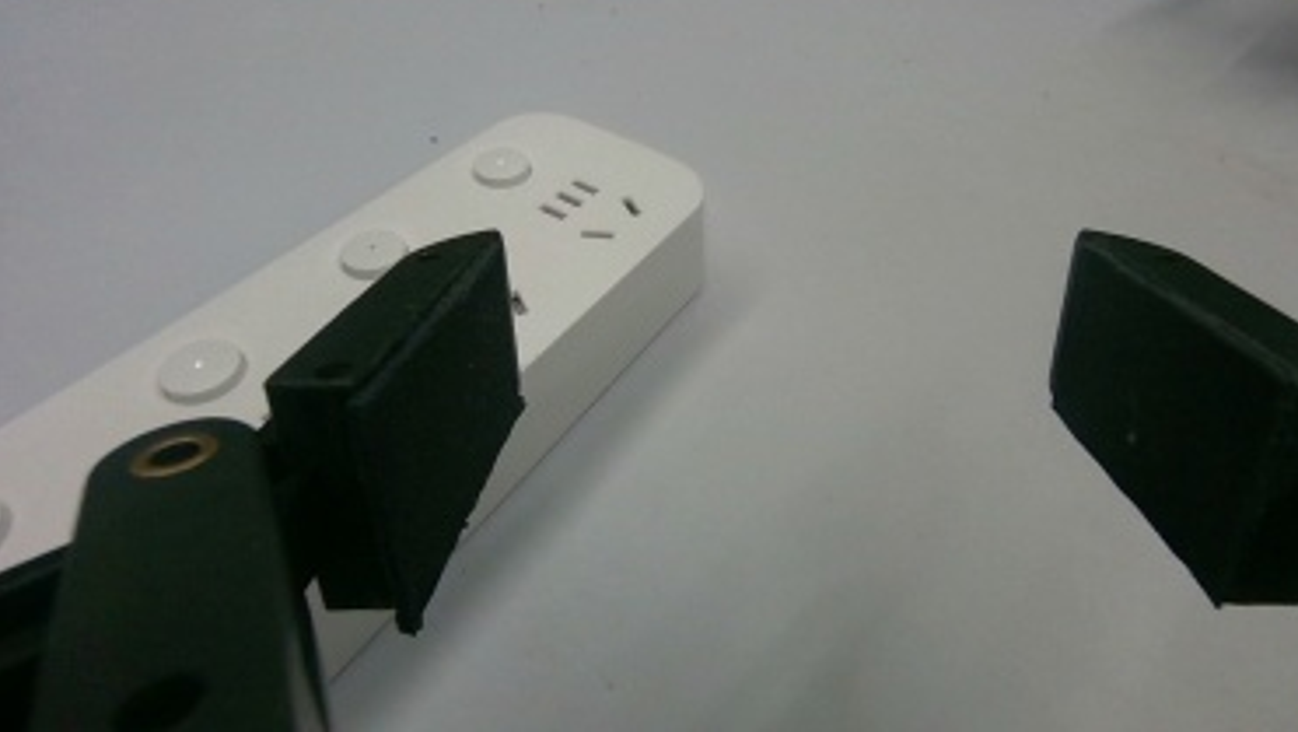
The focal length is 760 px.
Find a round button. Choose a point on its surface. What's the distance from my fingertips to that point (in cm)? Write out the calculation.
Where the fingertips would meet: at (768, 279), depth ≈ 10.8 cm
Round button: at (201, 373), depth ≈ 14.5 cm
Forward = object depth - fingertip depth = 14.5 - 10.8 = 3.7 cm
Right of the fingertips ≈ -10.8 cm
Down from the fingertips ≈ 1.6 cm
Straight-line distance = √(forward² + right² + down²) = √(3.7² + (-10.8)² + 1.6²) = 11.5 cm
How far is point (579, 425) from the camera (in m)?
0.18
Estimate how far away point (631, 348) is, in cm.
19.3
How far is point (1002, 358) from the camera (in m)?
0.21
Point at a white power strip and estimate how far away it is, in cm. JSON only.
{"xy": [593, 204], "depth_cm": 19.2}
